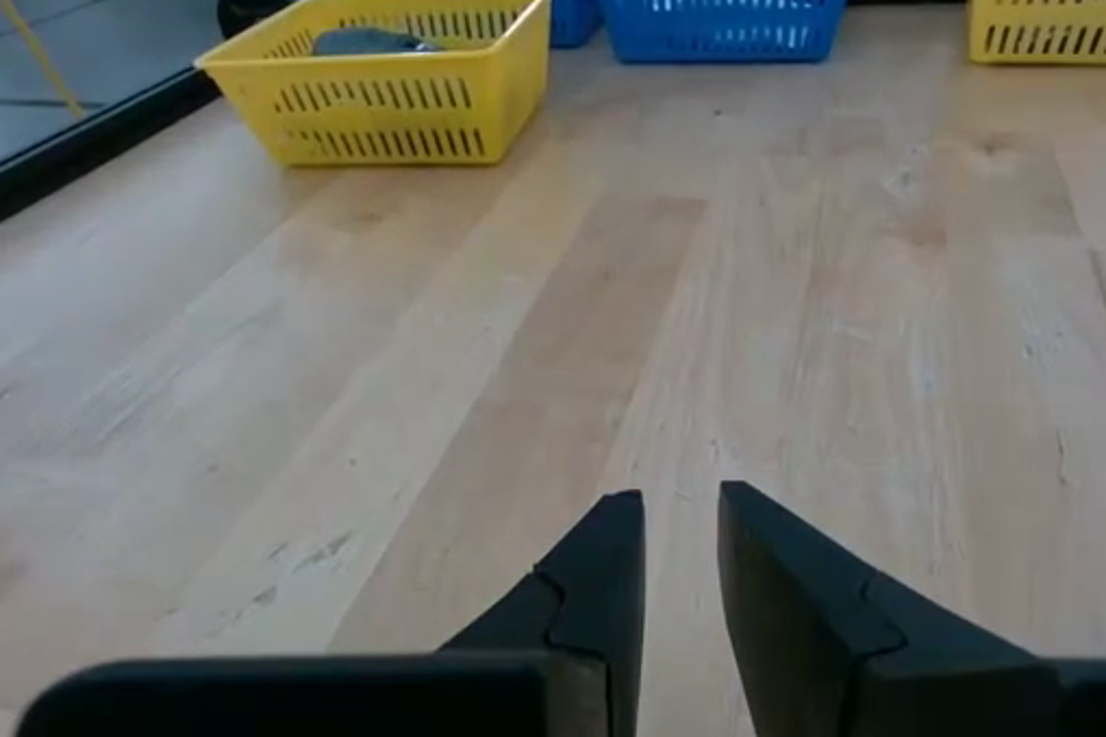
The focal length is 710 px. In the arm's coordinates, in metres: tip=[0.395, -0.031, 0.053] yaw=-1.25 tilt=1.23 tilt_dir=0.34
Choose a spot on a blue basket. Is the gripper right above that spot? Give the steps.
Blue basket: pixel (702, 25)
Where the gripper would land: (673, 690)
Gap right in the picture: about 0.042 m
Gap up in the picture: about 0.371 m
Picture right, in the arm's axes = (cos(yaw), sin(yaw)) = (cos(-1.25), sin(-1.25)) = (0.315, -0.949)
Picture up, in the arm's axes = (-sin(yaw), cos(yaw)) = (0.949, 0.315)
Move = gap right * picture right + gap up * picture up = 0.042 * (0.315, -0.949) + 0.371 * (0.949, 0.315) = (0.365, 0.077) m
Target = tip + move = (0.395, -0.031) + (0.365, 0.077) = (0.760, 0.046) m
Distance to move = sqrt(0.365^2 + 0.077^2) = 0.373 m
Lined up (within 0.02 m)? 0.373 >= 0.02, so no
